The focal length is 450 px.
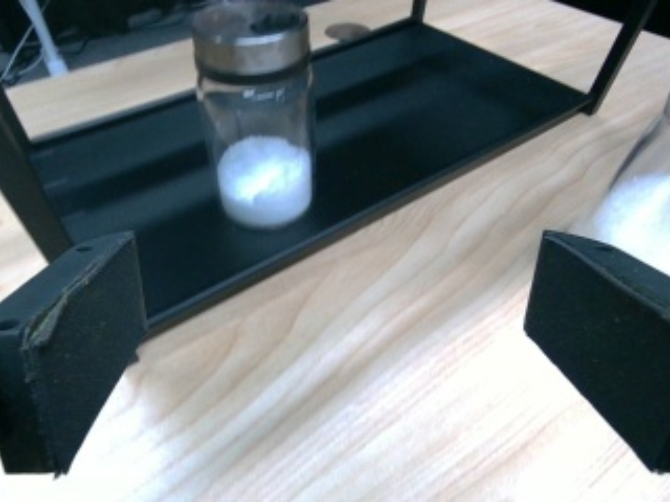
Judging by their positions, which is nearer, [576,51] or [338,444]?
[338,444]

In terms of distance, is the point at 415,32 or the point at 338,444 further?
the point at 415,32

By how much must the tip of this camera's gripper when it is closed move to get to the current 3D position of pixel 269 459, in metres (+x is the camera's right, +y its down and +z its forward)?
(-0.028, 0.079, 0.072)

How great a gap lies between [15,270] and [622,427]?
28.3 centimetres

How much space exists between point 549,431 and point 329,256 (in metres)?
0.137

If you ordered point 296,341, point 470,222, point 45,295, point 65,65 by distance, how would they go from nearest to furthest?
point 45,295, point 296,341, point 470,222, point 65,65

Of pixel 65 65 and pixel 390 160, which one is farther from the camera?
pixel 65 65

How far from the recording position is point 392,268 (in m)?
0.263

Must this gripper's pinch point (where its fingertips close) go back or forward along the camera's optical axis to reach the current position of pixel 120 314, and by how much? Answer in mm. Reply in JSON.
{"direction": "back", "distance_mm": 25}

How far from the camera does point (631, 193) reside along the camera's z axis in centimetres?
20.8

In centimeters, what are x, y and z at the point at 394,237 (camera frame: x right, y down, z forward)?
(3.6, -0.8, 28.1)

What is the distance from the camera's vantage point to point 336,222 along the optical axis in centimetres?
26.4

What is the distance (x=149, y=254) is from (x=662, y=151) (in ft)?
0.797

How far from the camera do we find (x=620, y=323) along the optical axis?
8.0cm

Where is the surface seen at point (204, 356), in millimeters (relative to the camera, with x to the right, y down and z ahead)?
(-63, 51, 215)

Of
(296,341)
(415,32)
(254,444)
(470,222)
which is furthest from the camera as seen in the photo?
(415,32)

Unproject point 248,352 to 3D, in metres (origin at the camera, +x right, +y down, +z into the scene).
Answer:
(-0.043, 0.050, 0.218)

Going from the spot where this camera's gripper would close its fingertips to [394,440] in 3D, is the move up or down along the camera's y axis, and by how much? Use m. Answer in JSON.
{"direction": "down", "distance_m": 0.074}

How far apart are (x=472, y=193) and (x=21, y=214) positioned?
26.4 centimetres

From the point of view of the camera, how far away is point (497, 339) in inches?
9.20

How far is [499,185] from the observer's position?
0.323m

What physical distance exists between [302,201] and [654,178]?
0.160 metres

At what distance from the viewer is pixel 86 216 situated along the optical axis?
262 millimetres

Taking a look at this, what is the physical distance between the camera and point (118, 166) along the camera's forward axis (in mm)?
296

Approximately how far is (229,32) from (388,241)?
5.77 inches

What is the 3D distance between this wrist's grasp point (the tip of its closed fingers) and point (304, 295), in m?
0.134

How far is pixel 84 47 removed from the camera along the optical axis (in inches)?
81.04
